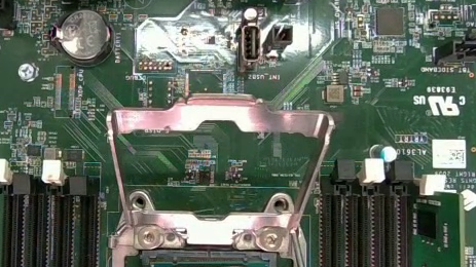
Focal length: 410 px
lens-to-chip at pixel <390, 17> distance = 16.3 cm
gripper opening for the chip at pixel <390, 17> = 1.1 cm
